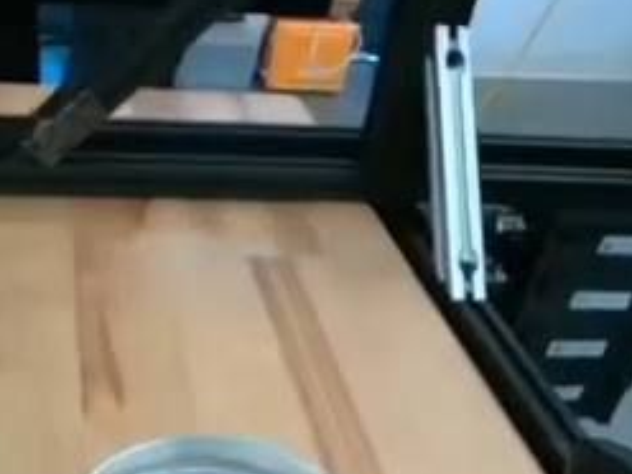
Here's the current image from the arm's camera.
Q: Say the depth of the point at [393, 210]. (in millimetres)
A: 525 mm.
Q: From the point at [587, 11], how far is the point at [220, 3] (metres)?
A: 2.809 m.
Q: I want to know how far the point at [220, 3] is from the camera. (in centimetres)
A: 45.5 cm.
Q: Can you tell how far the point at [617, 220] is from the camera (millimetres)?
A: 588 mm.
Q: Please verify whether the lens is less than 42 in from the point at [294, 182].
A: Yep.
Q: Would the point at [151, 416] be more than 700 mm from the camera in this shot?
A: Nope.
